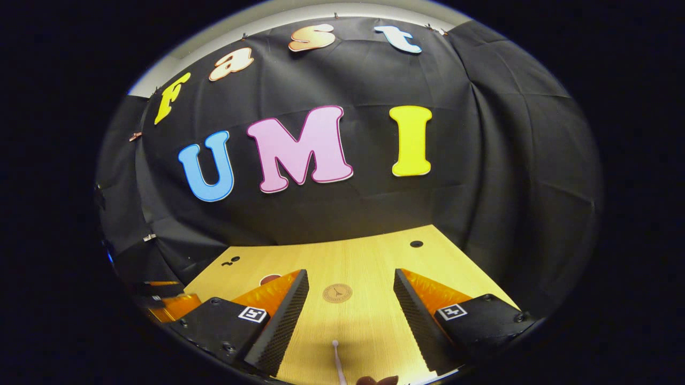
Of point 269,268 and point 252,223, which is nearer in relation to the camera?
point 269,268

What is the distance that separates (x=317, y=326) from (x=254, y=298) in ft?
1.161

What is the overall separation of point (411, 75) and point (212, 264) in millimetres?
1304

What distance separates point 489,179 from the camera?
1.795ft

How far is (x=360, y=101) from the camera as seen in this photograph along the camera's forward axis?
505 millimetres

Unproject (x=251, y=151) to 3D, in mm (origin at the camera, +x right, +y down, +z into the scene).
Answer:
(-341, -196, 555)

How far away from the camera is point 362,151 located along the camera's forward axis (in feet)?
1.907

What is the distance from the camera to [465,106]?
0.499 meters

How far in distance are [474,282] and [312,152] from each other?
0.694m

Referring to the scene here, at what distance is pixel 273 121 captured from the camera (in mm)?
516

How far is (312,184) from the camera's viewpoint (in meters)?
0.626

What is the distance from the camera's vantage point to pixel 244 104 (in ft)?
1.551

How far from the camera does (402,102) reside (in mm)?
506

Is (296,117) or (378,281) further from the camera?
(296,117)

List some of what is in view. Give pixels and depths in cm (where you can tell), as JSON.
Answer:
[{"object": "toothbrush", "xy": [339, 363]}, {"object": "coaster", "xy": [337, 293], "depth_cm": 42.4}]

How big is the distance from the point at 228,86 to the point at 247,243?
830 mm

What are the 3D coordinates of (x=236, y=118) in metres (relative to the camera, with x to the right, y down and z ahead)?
(-0.404, -0.335, 0.492)

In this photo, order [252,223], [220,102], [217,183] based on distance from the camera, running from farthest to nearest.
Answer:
[252,223], [217,183], [220,102]
